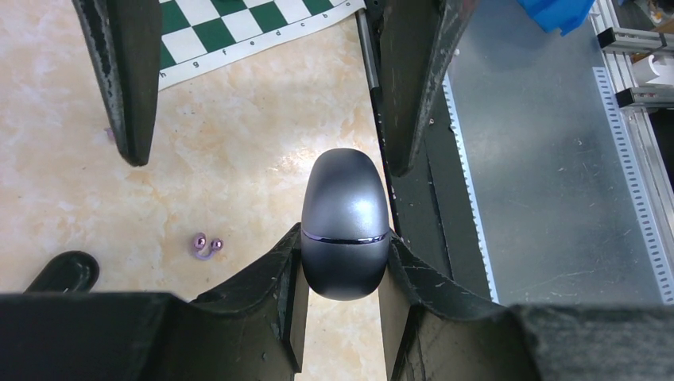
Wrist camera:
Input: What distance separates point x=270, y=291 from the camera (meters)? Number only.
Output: 0.081
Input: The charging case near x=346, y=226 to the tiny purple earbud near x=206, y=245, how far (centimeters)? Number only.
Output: 29.3
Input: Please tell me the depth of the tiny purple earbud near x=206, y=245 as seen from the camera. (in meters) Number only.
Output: 0.351
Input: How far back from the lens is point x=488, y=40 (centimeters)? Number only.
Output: 55.8
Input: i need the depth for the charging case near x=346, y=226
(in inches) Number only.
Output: 3.8
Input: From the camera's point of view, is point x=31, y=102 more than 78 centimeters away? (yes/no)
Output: no
